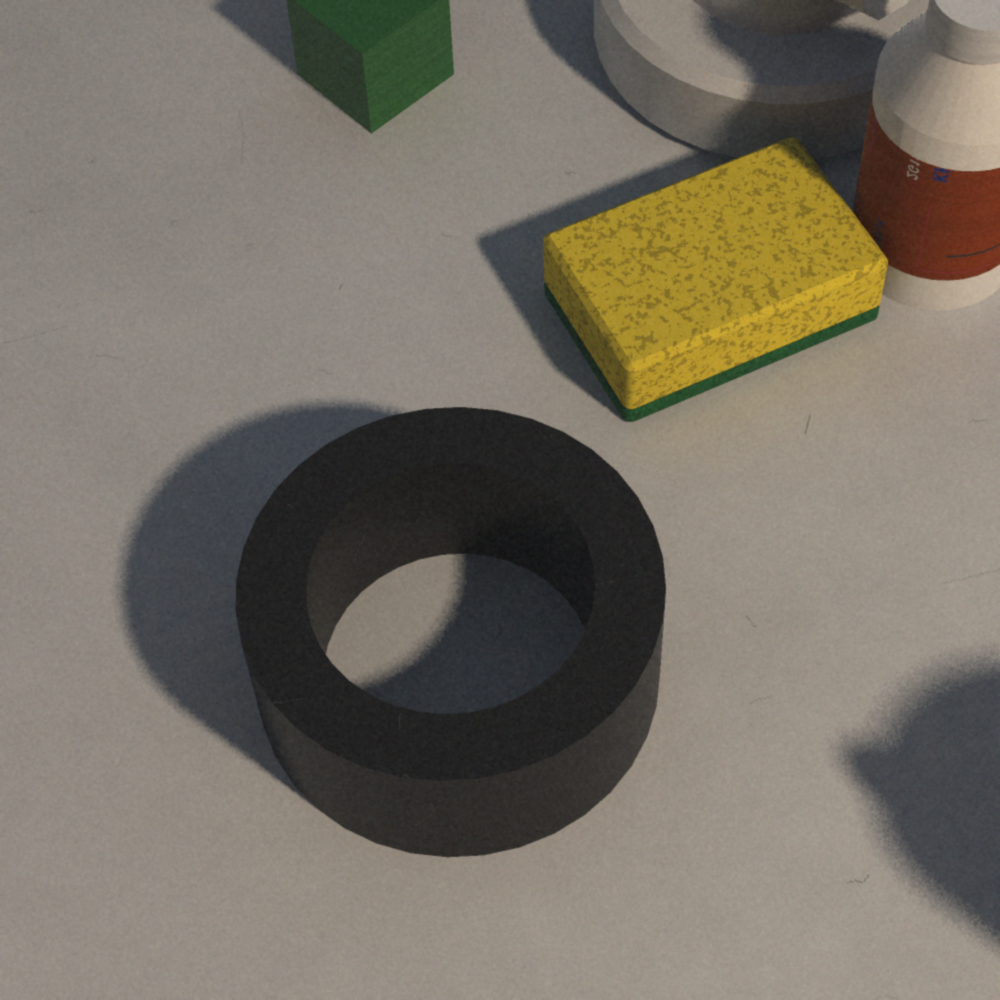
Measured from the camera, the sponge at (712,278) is 65.2 cm away.
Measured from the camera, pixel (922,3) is 70.1 cm away.
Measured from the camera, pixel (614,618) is 57.0 cm away.
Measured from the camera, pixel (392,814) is 56.9 cm away.
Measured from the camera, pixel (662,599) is 57.2 cm away.
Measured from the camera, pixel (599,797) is 59.2 cm away.
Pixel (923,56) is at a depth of 61.3 cm.
